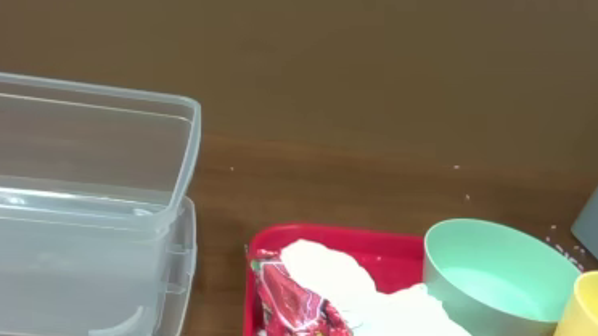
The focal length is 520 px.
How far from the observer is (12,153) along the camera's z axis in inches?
16.88

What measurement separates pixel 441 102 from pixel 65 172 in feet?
1.40

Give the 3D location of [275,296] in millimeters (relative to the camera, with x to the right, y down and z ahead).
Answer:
(-16, 86, 345)

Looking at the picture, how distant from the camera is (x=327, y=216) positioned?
1.619 feet

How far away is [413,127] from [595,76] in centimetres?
22.8

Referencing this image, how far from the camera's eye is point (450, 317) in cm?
35.5

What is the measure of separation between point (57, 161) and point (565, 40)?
0.56 m

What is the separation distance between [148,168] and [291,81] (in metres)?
0.22

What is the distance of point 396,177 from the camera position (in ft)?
1.94

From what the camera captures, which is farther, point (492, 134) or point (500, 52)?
point (492, 134)

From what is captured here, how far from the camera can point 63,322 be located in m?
0.30

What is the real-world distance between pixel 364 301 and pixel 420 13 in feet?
1.19

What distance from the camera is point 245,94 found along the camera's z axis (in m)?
0.60

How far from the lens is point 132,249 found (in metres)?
0.27

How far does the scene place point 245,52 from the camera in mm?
576

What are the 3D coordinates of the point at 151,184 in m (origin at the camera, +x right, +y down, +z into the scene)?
(-0.128, 0.014, 0.450)

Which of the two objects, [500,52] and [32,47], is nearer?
[32,47]

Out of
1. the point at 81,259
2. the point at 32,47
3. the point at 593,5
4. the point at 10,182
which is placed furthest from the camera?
the point at 593,5

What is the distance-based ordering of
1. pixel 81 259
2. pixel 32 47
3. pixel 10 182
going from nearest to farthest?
pixel 81 259 → pixel 10 182 → pixel 32 47

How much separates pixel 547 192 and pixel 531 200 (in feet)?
0.14

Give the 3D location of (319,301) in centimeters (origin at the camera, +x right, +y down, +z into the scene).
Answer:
(1.3, 8.9, 34.4)

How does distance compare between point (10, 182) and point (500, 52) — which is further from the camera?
point (500, 52)

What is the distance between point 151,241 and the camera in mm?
268
